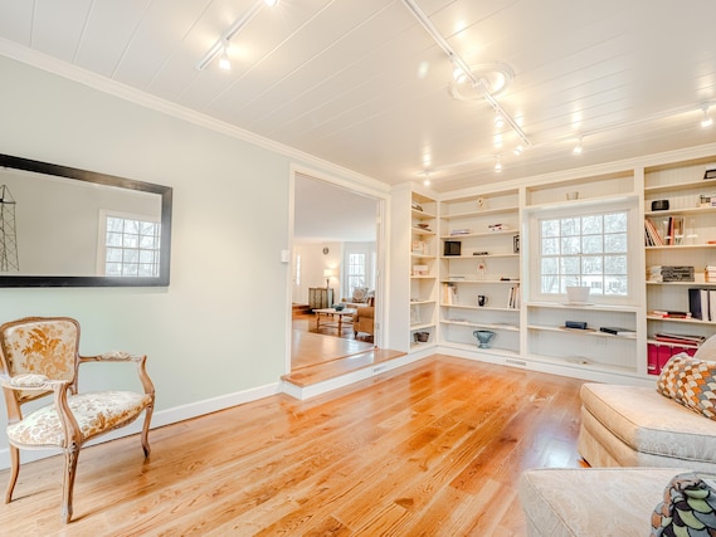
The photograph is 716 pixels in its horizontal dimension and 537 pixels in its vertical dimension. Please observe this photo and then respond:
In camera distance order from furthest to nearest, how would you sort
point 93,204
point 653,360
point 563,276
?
point 563,276 → point 653,360 → point 93,204

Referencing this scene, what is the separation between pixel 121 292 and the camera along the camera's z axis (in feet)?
7.55

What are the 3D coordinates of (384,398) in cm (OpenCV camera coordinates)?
(26, 122, 305)

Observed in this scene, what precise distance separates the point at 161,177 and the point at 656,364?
15.9 ft

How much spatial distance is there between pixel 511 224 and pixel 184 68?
3996 mm

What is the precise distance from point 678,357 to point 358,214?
5.24 m

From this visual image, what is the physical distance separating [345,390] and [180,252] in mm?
1962

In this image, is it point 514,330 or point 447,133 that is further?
point 514,330

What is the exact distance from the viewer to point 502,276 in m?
4.41

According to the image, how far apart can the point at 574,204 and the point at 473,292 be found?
1731mm

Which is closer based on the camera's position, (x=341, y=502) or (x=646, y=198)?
(x=341, y=502)

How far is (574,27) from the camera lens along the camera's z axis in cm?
159

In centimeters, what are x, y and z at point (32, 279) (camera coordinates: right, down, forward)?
(-190, 7, 199)

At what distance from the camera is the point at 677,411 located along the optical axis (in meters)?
1.59

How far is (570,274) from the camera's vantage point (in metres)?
3.92

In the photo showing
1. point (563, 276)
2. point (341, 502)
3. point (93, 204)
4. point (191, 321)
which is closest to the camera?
point (341, 502)

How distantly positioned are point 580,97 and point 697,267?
2398mm

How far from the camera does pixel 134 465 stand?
6.44 ft

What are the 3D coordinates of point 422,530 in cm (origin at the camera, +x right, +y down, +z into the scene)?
(29, 117, 144)

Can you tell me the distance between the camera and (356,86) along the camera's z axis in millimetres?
2161

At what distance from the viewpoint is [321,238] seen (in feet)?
33.4

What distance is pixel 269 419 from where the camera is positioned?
2.59 m

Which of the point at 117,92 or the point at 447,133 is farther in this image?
the point at 447,133
